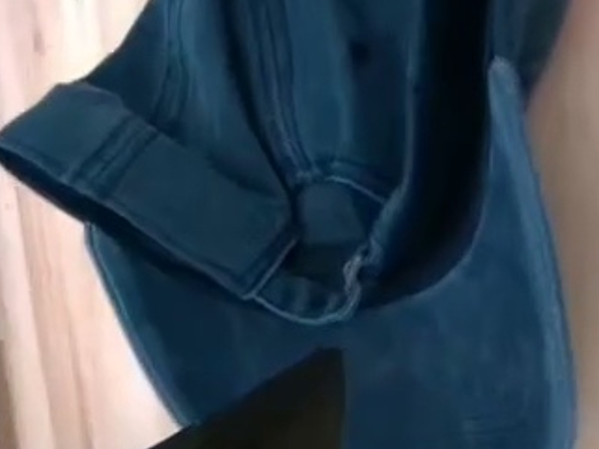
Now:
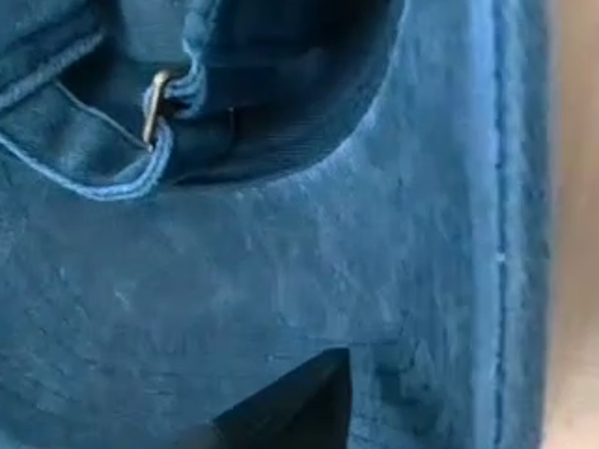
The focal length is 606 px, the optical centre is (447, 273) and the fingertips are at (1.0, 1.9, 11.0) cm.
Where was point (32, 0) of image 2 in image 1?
[269, 229]
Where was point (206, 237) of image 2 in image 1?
[369, 336]
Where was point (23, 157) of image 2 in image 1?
[273, 309]
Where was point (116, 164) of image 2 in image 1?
[322, 305]
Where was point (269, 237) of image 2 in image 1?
[408, 330]
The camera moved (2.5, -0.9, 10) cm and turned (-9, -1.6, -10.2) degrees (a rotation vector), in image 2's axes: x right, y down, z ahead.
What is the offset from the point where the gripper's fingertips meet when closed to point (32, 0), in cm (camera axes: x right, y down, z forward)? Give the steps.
In image 1: (269, 229)
Lens distortion: small
With the camera's turn undone = (269, 229) rotated by (9, 1.6, 10.2) degrees = (302, 102)
Shift in x = 302 - 32 = 270 px
Pixels from centre = 302 - 447 = -145 px
Depth = (focal length * move right - pixels from centre * move ahead) / shift = (606 * 2.5 - (-145) * 10) / 270 = (1515 - (-1450)) / 270 = 2965 / 270 = 11.0 cm
Right of the camera = (x - centre x) * depth / focal length = (32 - 447) * 11.0 / 606 = -7.5 cm
Down from the camera = (y - centre y) * depth / focal length = (0 - 273) * 11.0 / 606 = -5.0 cm
Offset = (right, down, depth) - fingertips = (-7.5, -5.0, 11.0) - (1.0, 1.9, 11.0) = (-8.5, -6.9, 0.0) cm
Would closing now pinch that exact spot? no
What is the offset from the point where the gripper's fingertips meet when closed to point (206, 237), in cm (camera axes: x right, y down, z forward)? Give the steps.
In image 1: (369, 336)
Lens distortion: small
With the camera's turn undone = (369, 336) rotated by (9, 1.6, 10.2) degrees = (385, 228)
Shift in x = 385 - 206 = 179 px
Pixels from centre = 385 - 447 = -62 px
Depth = (focal length * move right - pixels from centre * move ahead) / shift = (606 * 2.5 - (-62) * 10) / 179 = (1515 - (-620)) / 179 = 2135 / 179 = 11.9 cm
Right of the camera = (x - centre x) * depth / focal length = (206 - 447) * 11.9 / 606 = -4.7 cm
Down from the camera = (y - centre y) * depth / focal length = (237 - 273) * 11.9 / 606 = -0.7 cm
Offset = (right, down, depth) - fingertips = (-4.7, -0.7, 11.9) - (1.0, 1.9, 11.0) = (-5.7, -2.6, 0.9) cm
Would closing now pinch that exact spot? no
